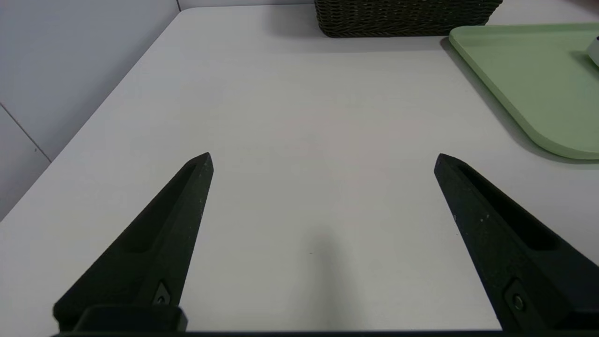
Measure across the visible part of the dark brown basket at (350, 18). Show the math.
Actual size ≈ 23.6 cm
Opposite edges: (317, 18), (488, 18)
Apparent size = 488 - 317 = 171 px
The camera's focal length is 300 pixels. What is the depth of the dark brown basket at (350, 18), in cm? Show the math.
Depth = focal length × actual size / apparent size = 300 × 23.6 / 171 = 41.4 cm
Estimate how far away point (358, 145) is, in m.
0.267
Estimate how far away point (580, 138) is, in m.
0.263
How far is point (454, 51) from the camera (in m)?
0.394
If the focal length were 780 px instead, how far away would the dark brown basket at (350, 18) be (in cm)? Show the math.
Depth = focal length × actual size / apparent size = 780 × 23.6 / 171 = 107.6 cm
